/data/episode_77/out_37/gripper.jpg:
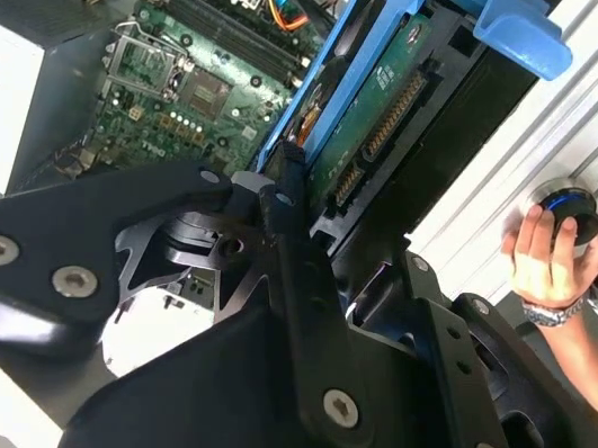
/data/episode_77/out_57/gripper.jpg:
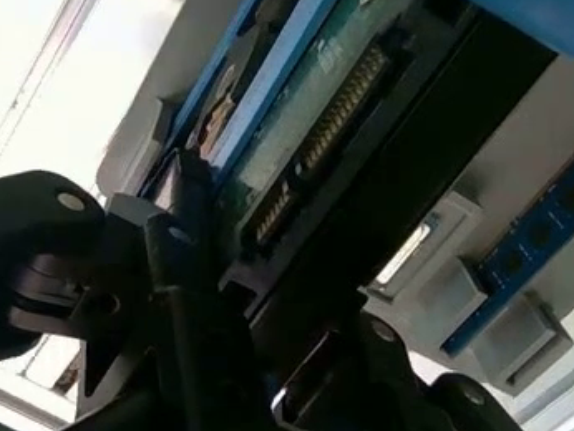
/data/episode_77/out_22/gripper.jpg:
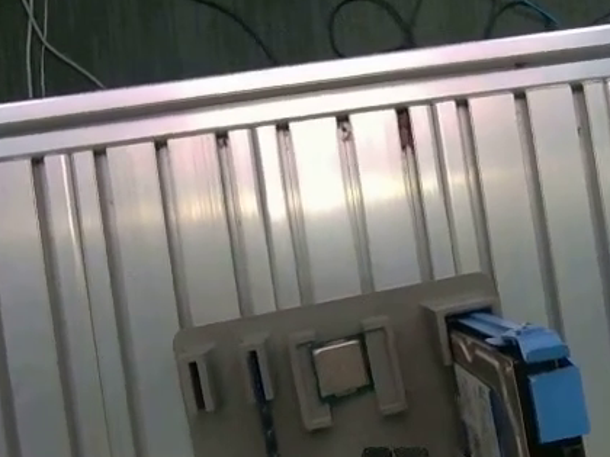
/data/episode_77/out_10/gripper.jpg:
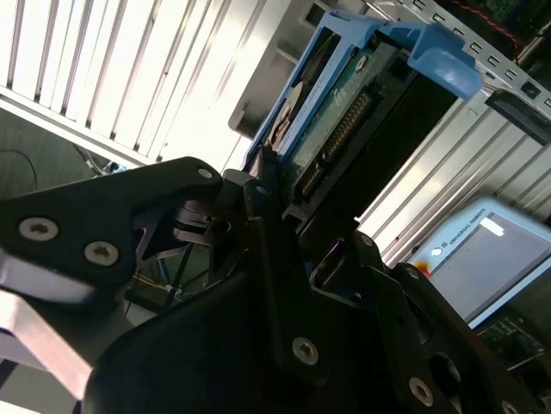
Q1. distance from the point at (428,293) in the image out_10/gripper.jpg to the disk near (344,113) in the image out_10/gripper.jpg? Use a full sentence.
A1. Measured in 3D, the distance from the point at (428,293) in the image out_10/gripper.jpg to the disk near (344,113) in the image out_10/gripper.jpg is 6.6 centimetres.

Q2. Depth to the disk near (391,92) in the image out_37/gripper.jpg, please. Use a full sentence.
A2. Seen from the camera, the disk near (391,92) in the image out_37/gripper.jpg lies at a depth of 11.9 centimetres.

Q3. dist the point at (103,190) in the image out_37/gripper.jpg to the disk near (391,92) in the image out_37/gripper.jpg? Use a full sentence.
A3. Going straight from the point at (103,190) in the image out_37/gripper.jpg to the disk near (391,92) in the image out_37/gripper.jpg covers 7.6 centimetres.

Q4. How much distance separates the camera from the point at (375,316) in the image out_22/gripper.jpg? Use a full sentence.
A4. From where the picture was taken, the point at (375,316) in the image out_22/gripper.jpg is about 36.3 centimetres away.

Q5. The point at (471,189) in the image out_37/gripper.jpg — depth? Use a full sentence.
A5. The point at (471,189) in the image out_37/gripper.jpg appears at a camera distance of 51.1 centimetres.

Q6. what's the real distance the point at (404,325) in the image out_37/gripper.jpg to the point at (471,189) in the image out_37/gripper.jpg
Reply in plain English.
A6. Straight-line distance, the point at (404,325) in the image out_37/gripper.jpg to the point at (471,189) in the image out_37/gripper.jpg: 44.3 centimetres.

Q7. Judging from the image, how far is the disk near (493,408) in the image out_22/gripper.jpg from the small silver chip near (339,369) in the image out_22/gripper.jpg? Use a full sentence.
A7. The actual distance between the disk near (493,408) in the image out_22/gripper.jpg and the small silver chip near (339,369) in the image out_22/gripper.jpg is close to 12.0 centimetres.

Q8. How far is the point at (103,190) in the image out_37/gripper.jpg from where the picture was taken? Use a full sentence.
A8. The point at (103,190) in the image out_37/gripper.jpg sits 8.8 centimetres from the camera.

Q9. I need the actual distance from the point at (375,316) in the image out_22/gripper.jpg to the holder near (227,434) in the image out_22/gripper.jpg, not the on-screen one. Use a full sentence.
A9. Measured in 3D, the distance from the point at (375,316) in the image out_22/gripper.jpg to the holder near (227,434) in the image out_22/gripper.jpg is 11.9 centimetres.

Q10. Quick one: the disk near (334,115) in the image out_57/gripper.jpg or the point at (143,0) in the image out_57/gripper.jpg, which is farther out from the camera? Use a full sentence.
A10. Comparing the point at (143,0) in the image out_57/gripper.jpg with the disk near (334,115) in the image out_57/gripper.jpg, the object at greater depth is the point at (143,0) in the image out_57/gripper.jpg.

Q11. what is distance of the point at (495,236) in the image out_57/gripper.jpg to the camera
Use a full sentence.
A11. The z-distance from the camera to the point at (495,236) in the image out_57/gripper.jpg is 28.2 centimetres.

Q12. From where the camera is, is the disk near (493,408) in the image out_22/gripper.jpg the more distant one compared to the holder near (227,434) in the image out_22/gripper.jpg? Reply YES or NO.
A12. NO

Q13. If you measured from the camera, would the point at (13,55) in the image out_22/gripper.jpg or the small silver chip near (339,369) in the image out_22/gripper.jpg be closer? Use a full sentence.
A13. In the comparison between the point at (13,55) in the image out_22/gripper.jpg and the small silver chip near (339,369) in the image out_22/gripper.jpg, the closer to the camera is the small silver chip near (339,369) in the image out_22/gripper.jpg.

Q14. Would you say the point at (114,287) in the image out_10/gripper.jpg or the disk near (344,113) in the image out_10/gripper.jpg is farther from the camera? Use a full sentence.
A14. Of the point at (114,287) in the image out_10/gripper.jpg and the disk near (344,113) in the image out_10/gripper.jpg, the one with the larger depth is the disk near (344,113) in the image out_10/gripper.jpg.

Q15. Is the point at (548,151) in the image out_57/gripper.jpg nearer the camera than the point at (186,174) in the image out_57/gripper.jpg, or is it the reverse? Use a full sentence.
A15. The nearer to the camera, of the point at (548,151) in the image out_57/gripper.jpg and the point at (186,174) in the image out_57/gripper.jpg, is the point at (186,174) in the image out_57/gripper.jpg.

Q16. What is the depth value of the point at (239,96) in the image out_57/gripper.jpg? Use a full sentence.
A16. The point at (239,96) in the image out_57/gripper.jpg sits 17.0 centimetres from the camera.

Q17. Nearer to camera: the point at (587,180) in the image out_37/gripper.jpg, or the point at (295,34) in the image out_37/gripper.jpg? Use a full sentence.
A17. Depth-wise, of the point at (587,180) in the image out_37/gripper.jpg and the point at (295,34) in the image out_37/gripper.jpg, the nearer is the point at (295,34) in the image out_37/gripper.jpg.

